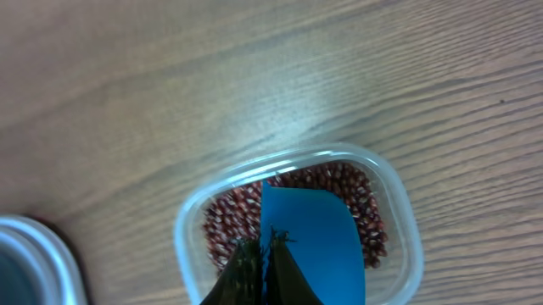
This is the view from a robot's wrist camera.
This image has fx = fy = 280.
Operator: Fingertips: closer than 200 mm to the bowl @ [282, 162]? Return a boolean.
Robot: true
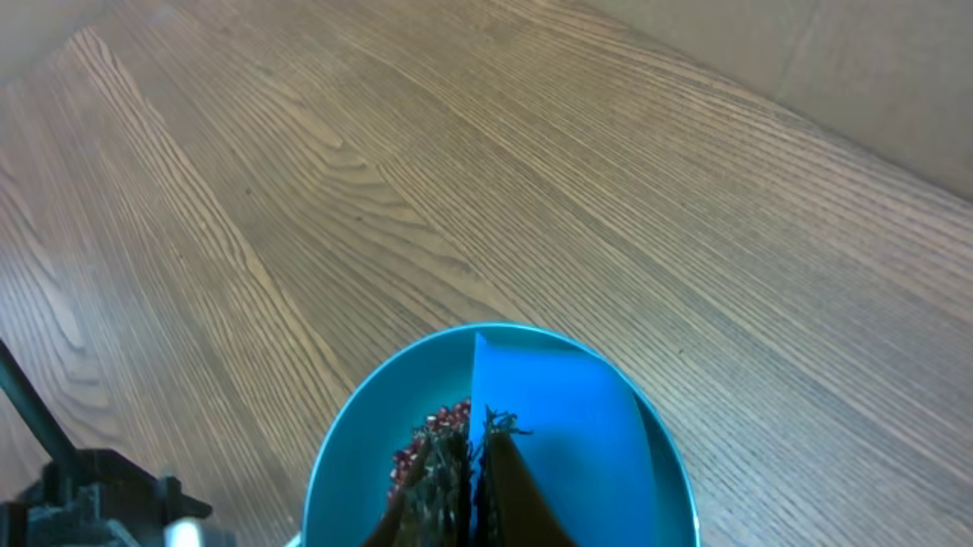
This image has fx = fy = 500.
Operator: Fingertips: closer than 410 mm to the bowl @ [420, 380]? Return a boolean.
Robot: true
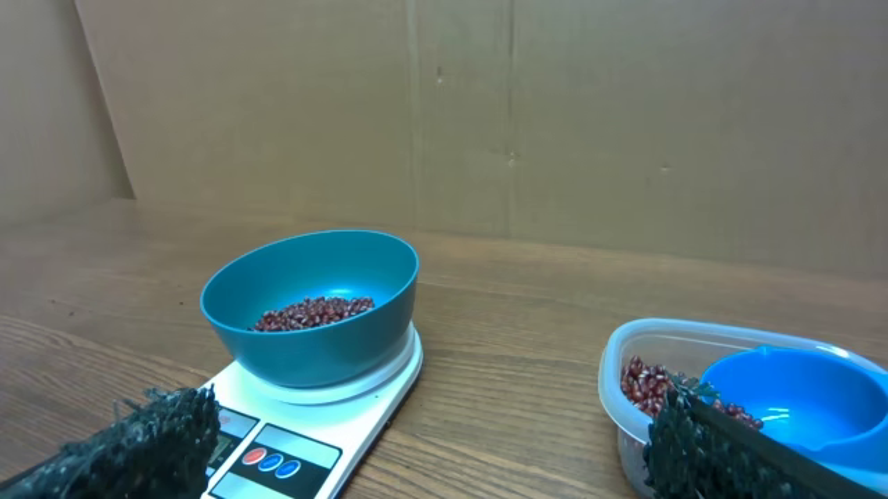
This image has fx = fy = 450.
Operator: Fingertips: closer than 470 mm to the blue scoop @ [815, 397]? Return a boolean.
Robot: true
